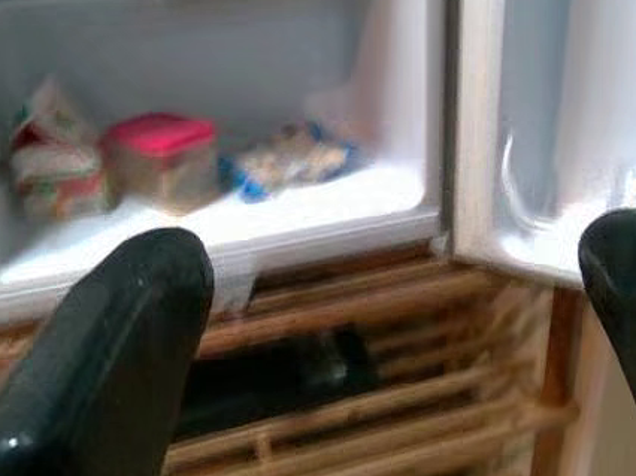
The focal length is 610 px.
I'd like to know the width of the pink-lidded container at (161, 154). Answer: 9.6 cm.
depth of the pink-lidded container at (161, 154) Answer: 49.5 cm.
